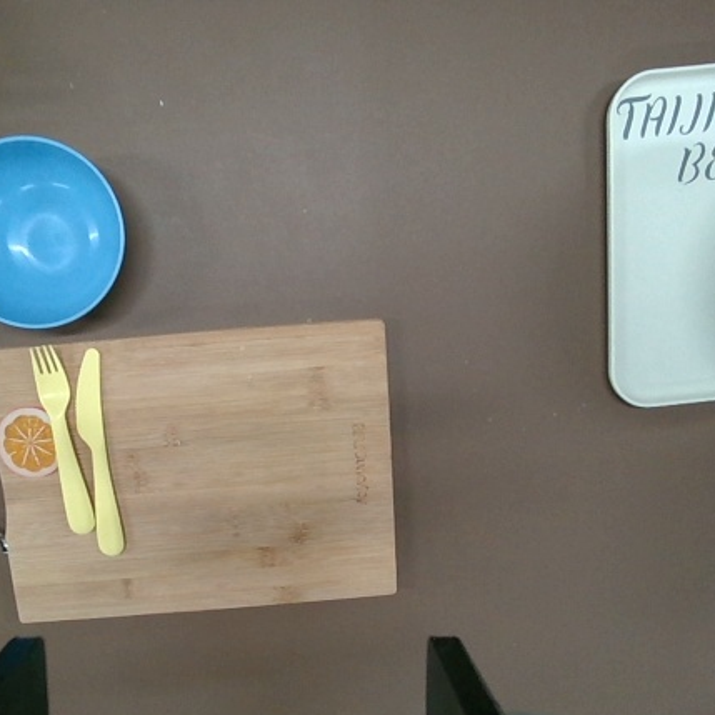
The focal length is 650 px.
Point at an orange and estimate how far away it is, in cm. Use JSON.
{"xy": [24, 437], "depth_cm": 52.7}
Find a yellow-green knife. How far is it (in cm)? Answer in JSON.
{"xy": [90, 384], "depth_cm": 52.1}
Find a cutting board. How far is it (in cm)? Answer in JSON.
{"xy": [249, 440], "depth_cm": 53.5}
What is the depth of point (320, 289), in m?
0.528
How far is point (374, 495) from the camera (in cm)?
54.5
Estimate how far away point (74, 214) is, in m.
0.502
